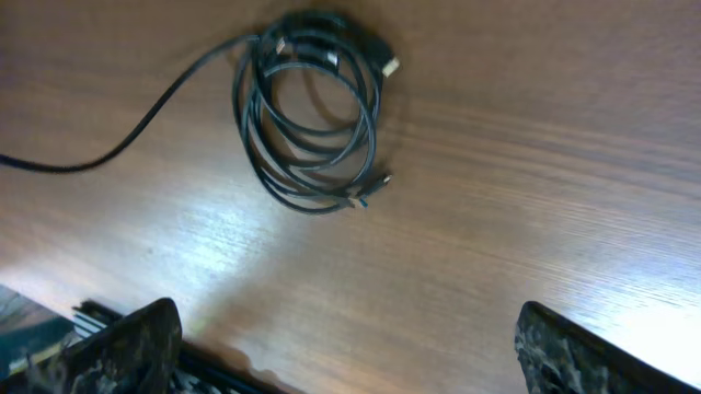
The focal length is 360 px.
Of point (313, 51) and point (161, 275), the one farther from the camera is point (161, 275).
Between point (556, 139) and point (130, 65), the greater distance from the camera belongs to point (130, 65).
Of point (253, 342) and point (462, 118), nearest the camera position is point (462, 118).
By my estimate, point (266, 358) is 41.9 cm from the camera.
Point (556, 139) lies at a distance from point (462, 118) of about 6.3 cm.
The estimated distance from point (130, 65) to point (266, 358) is 36.0 cm.
